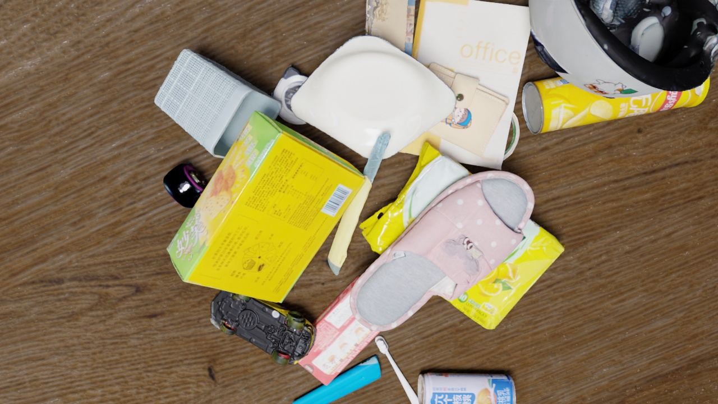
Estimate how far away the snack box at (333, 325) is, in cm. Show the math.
Edge pixels: (358, 278), (324, 384)
True span across the line of sight ≈ 16.1 cm
Span in the image = √((358 − 324)² + (384 − 278)²) = 111 px
Focal length ≈ 510 px
Distance = focal length × true span / span in the image = 510 × 16.1 / 111 = 74.0 cm
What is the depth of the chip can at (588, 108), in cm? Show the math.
Edge pixels: (522, 110), (709, 78)
True span across the line of sight ≈ 24.5 cm
Span in the image = √((709 − 522)² + (110 − 78)²) = 190 px
Distance = focal length × true span / span in the image = 510 × 24.5 / 190 = 65.8 cm
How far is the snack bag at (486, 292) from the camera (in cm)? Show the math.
Edge pixels: (398, 194), (527, 291)
True span across the line of sight ≈ 21.9 cm
Span in the image = √((527 − 398)² + (291 − 194)²) = 161 px
Distance = focal length × true span / span in the image = 510 × 21.9 / 161 = 69.4 cm
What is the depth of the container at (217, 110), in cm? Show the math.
Edge pixels: (178, 56), (275, 118)
True span across the line of sight ≈ 14.1 cm
Span in the image = √((275 − 178)² + (118 − 56)²) = 115 px
Distance = focal length × true span / span in the image = 510 × 14.1 / 115 = 62.5 cm
